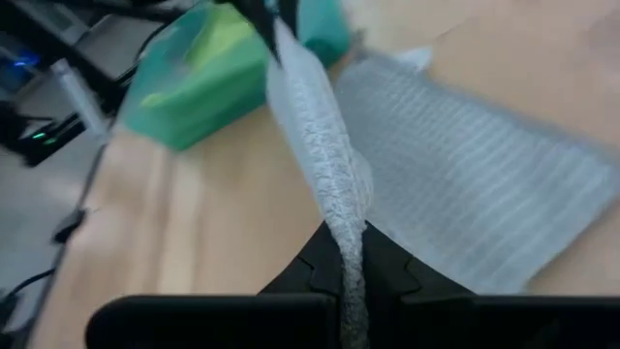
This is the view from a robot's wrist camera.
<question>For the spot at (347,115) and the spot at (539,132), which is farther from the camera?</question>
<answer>the spot at (347,115)</answer>
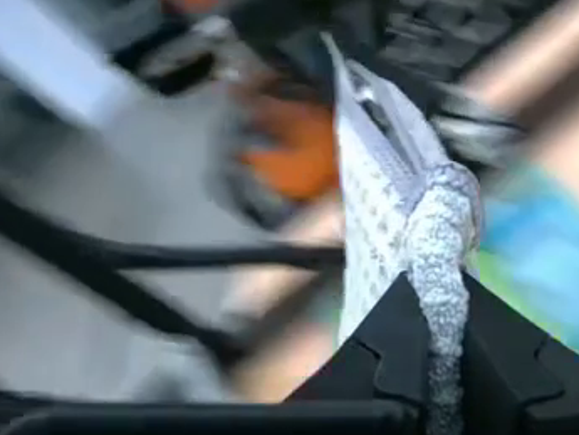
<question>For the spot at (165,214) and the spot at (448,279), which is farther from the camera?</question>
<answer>the spot at (165,214)</answer>
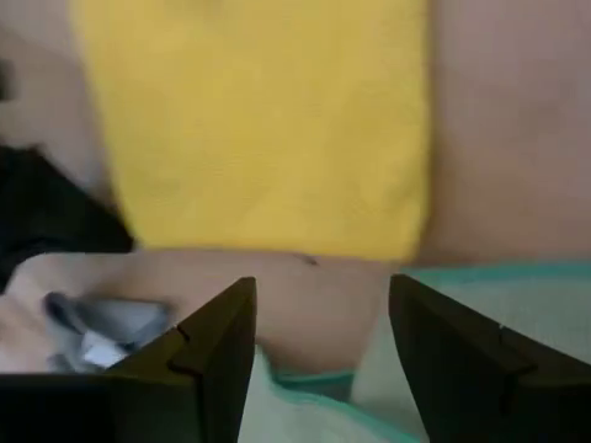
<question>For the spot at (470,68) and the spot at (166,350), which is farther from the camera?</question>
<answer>the spot at (470,68)</answer>
